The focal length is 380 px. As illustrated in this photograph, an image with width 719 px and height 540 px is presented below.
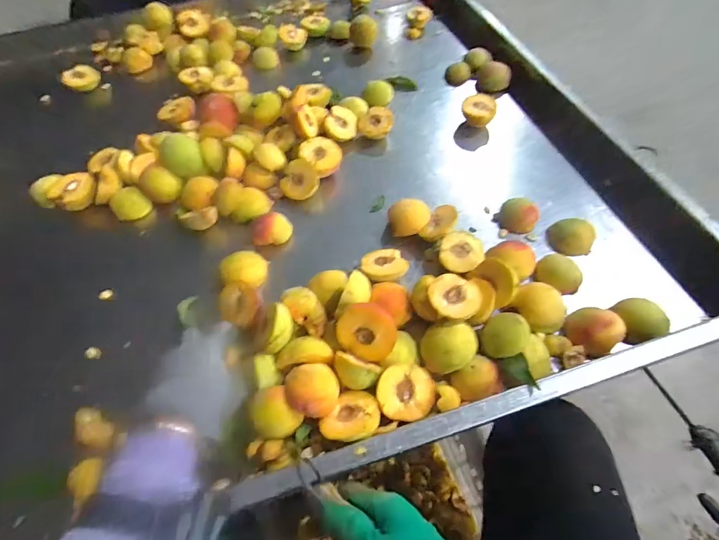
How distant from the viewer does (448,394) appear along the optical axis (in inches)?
16.20

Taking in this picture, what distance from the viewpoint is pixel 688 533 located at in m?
0.717

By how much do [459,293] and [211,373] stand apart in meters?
0.285

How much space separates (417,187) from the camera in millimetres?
631

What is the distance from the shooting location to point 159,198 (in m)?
0.620

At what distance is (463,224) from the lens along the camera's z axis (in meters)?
0.585

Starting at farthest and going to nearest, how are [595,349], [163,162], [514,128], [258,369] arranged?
[514,128] → [163,162] → [595,349] → [258,369]

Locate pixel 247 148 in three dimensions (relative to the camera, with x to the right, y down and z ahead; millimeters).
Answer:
(-184, -199, 623)

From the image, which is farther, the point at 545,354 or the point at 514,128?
the point at 514,128

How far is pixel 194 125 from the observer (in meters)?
0.676

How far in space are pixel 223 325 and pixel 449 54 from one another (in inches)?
30.80

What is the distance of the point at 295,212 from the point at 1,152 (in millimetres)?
960

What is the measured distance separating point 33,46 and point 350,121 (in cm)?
89.7

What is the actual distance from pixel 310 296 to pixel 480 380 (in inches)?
8.48

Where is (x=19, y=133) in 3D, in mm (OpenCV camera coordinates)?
(-914, -367, 1020)

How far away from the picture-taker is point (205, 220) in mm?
570

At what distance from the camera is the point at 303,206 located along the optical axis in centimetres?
63.3

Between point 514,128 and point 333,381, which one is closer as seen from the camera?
point 333,381

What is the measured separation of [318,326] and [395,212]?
20.8 centimetres

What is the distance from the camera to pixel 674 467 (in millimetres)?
741

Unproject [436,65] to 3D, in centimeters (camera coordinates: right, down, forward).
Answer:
(16.5, -44.2, 82.1)

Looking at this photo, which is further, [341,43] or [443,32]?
[443,32]

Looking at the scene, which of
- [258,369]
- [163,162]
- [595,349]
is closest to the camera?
[258,369]
